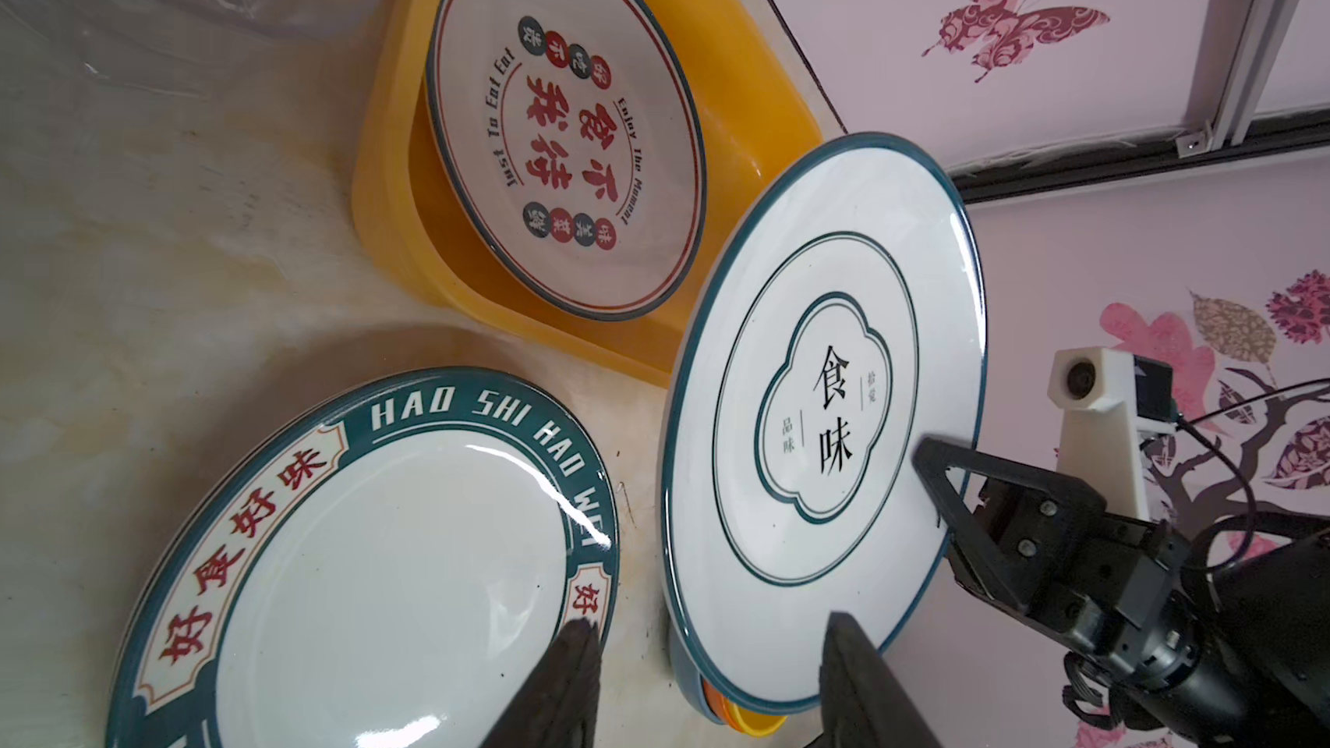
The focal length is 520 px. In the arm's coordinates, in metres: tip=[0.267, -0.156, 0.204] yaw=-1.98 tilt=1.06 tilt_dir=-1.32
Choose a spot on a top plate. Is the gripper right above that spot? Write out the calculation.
Top plate: at (840, 328)
Where the gripper would land: (314, 528)
Error right in the picture ~ 0.118 m
Error up in the picture ~ 0.070 m
Picture right, in the arm's axes = (cos(yaw), sin(yaw)) = (cos(-1.98), sin(-1.98)) = (-0.398, -0.917)
Picture up, in the arm's axes = (-sin(yaw), cos(yaw)) = (0.917, -0.398)
Move = error right * picture right + error up * picture up = 0.118 * (-0.398, -0.917) + 0.070 * (0.917, -0.398) = (0.017, -0.136) m
Target = tip + move = (0.267, -0.156) + (0.017, -0.136) = (0.284, -0.292) m
Length of the move = sqrt(0.017**2 + (-0.136)**2) = 0.137 m
Lined up (within 0.02 m)? 0.137 >= 0.02, so no
